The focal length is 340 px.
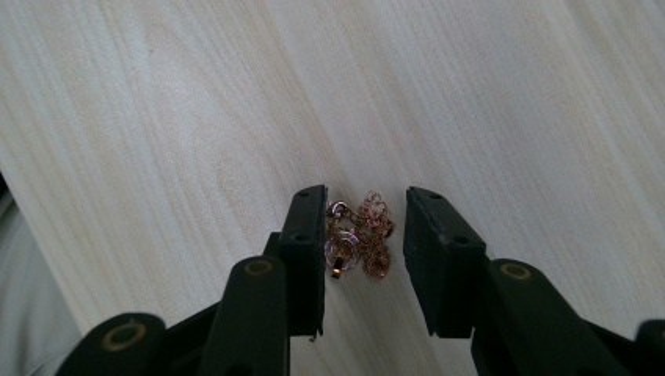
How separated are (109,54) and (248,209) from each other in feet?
0.230

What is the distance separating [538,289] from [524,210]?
2.34 inches

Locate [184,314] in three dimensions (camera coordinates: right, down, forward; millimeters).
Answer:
(-51, 43, 116)

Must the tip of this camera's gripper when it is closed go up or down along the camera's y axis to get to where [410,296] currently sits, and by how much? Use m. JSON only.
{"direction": "down", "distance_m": 0.030}

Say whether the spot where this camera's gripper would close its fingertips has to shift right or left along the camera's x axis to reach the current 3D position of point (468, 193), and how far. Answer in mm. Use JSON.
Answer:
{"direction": "right", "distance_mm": 36}

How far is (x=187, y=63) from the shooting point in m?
0.113

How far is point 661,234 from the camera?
11.2 cm

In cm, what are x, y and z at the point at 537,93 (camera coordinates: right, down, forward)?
(6.7, -3.1, 11.1)

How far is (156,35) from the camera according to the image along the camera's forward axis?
4.44 inches

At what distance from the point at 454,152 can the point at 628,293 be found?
75 millimetres

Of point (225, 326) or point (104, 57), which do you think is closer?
point (225, 326)

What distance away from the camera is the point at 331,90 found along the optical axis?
112mm

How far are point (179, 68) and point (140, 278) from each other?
7.2 cm

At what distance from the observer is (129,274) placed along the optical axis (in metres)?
0.116

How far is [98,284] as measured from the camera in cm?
11.6

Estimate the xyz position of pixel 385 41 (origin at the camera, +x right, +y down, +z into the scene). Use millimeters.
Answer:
(17, -48, 112)

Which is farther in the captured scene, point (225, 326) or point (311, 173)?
point (311, 173)

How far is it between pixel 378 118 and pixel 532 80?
0.170ft

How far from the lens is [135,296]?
0.116 m

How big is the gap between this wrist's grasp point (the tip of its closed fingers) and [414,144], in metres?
0.028

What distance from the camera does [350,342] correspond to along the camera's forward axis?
115mm

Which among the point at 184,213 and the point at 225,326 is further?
the point at 184,213

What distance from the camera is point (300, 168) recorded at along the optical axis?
114 millimetres

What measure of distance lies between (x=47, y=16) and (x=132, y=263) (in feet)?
0.288

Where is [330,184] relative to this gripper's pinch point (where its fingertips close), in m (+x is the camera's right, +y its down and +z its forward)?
(-0.009, -0.008, 0.001)
